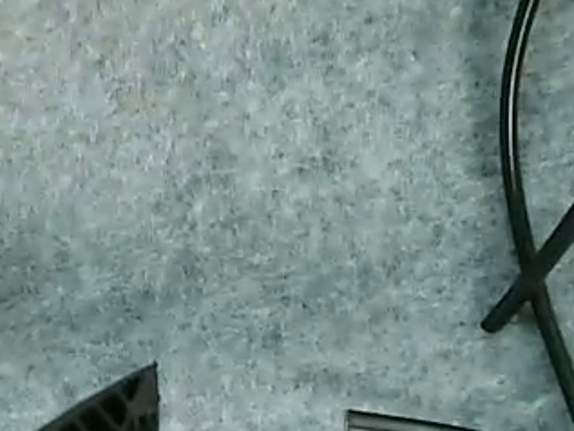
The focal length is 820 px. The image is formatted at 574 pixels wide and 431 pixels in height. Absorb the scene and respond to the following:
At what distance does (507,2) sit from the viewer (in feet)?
0.594

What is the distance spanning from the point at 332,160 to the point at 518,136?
39mm

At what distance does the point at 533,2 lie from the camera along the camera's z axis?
0.562ft

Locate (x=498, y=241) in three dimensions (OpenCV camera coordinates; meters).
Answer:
(0.045, 0.006, 0.180)

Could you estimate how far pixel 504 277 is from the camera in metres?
0.180

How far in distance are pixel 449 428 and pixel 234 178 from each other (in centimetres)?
7.3

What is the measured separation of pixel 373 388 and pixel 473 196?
47mm

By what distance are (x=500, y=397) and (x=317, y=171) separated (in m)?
0.063

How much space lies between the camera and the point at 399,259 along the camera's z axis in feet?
0.601

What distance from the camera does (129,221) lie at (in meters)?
0.193

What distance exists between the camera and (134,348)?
0.630 feet

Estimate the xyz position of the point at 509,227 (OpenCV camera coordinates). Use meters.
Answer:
(0.047, 0.003, 0.180)

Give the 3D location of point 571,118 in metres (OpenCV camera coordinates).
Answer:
(0.058, -0.020, 0.179)

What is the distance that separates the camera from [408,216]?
0.183m

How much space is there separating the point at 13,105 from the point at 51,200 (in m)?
0.025

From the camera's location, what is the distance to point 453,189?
18.2 centimetres

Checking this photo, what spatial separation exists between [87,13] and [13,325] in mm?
78

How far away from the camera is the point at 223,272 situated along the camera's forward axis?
0.620ft
